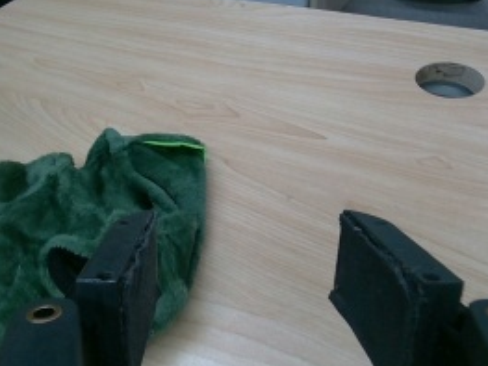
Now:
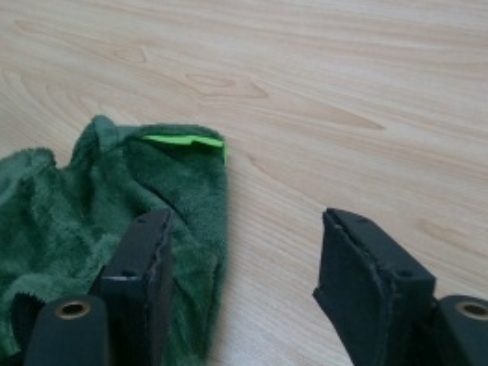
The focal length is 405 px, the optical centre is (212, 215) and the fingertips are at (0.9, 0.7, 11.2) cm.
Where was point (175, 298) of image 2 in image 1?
[167, 244]
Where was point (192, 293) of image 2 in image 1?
[179, 243]
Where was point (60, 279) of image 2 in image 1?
[82, 238]
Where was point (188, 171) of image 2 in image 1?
[177, 166]
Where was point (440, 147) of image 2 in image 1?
[366, 151]
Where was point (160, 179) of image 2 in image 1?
[156, 171]
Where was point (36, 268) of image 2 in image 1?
[64, 232]
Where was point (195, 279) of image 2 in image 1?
[182, 235]
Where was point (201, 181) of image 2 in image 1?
[186, 173]
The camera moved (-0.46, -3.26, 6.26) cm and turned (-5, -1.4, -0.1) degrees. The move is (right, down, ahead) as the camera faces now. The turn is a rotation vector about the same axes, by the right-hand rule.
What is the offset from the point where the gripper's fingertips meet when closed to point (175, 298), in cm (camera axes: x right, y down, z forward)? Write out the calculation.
Match in image 1: (167, 244)
Lens distortion: small
Without the rotation = (167, 244) rotated by (5, 1.4, 0.1) degrees = (177, 209)
Disparity in y = 209 - 298 = -89 px
Pixels from centre = 209 - 215 = -6 px
Depth = (focal length * move down - pixels from centre * move ahead) / disparity = (405 * (-3.26) - (-6) * 6.26) / (-89) = (-1320.3 - (-37.56)) / (-89) = -1282.74 / (-89) = 14.4 cm
Right of the camera = (x - centre x) * depth / focal length = (175 - 212) * 14.4 / 405 = -1.3 cm
Down from the camera = (y - centre y) * depth / focal length = (298 - 215) * 14.4 / 405 = 3.0 cm
From the fingertips = (right, down, depth) - fingertips = (-1.3, 3.0, 14.4) - (0.9, 0.7, 11.2) = (-2.2, 2.3, 3.2) cm
Between the fingers? no
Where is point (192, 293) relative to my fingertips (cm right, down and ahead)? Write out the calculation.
Match in image 1: (179, 243)
Lens distortion: small
Without the rotation = (179, 243) rotated by (5, 1.4, 0.1) degrees = (189, 208)
Disparity in y = 208 - 293 = -85 px
Pixels from centre = 208 - 215 = -7 px
Depth = (focal length * move down - pixels from centre * move ahead) / disparity = (405 * (-3.26) - (-7) * 6.26) / (-85) = (-1320.3 - (-43.82)) / (-85) = -1276.48 / (-85) = 15.0 cm
Right of the camera = (x - centre x) * depth / focal length = (192 - 212) * 15.0 / 405 = -0.7 cm
Down from the camera = (y - centre y) * depth / focal length = (293 - 215) * 15.0 / 405 = 2.9 cm
From the fingertips = (right, down, depth) - fingertips = (-0.7, 2.9, 15.0) - (0.9, 0.7, 11.2) = (-1.6, 2.2, 3.8) cm
Between the fingers? no
